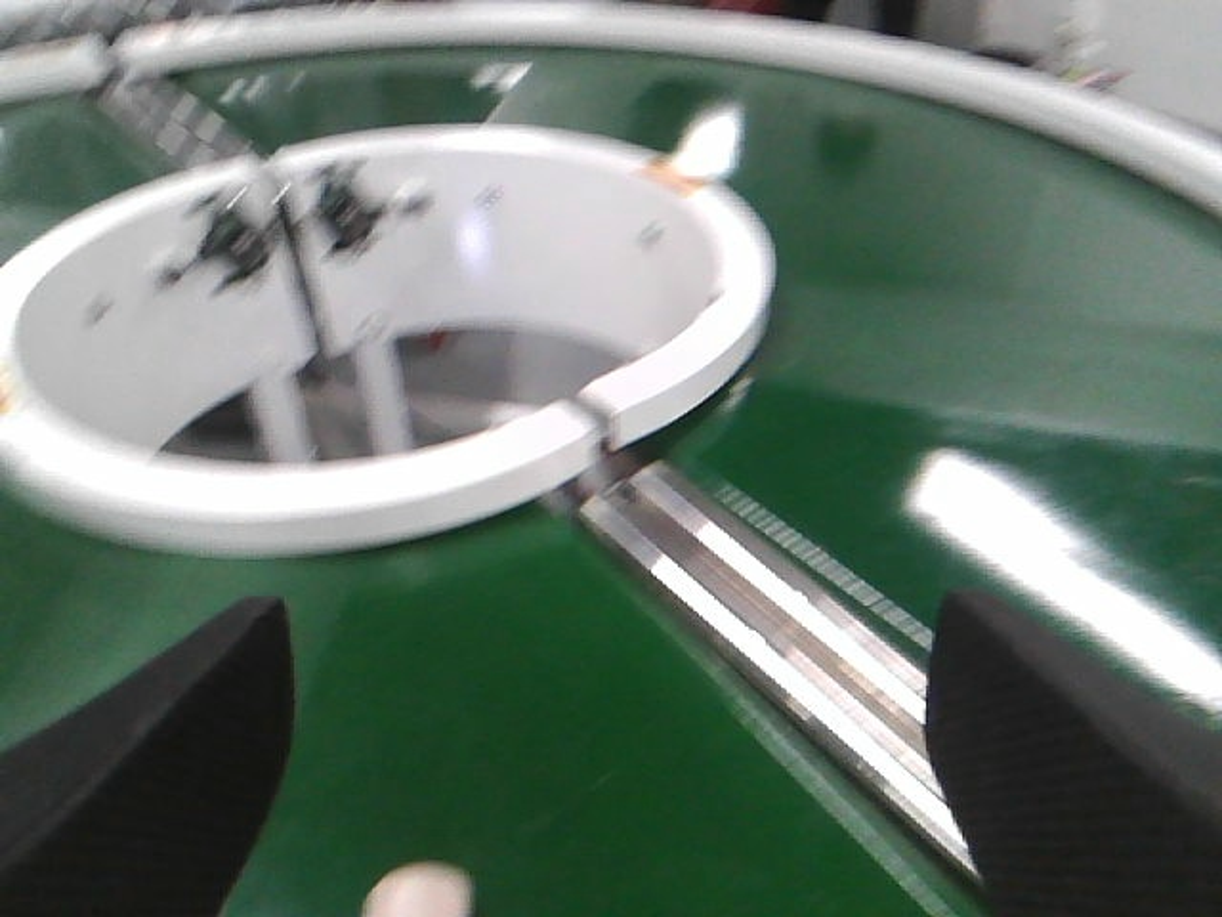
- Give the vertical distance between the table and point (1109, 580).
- 0.000 m
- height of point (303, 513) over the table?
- 0.038 m
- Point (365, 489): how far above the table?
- 0.040 m
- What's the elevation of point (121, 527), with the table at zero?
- 0.017 m
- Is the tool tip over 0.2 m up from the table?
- yes
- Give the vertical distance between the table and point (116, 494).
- 0.040 m
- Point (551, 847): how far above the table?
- 0.000 m
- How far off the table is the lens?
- 0.410 m
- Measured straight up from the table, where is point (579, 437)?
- 0.039 m
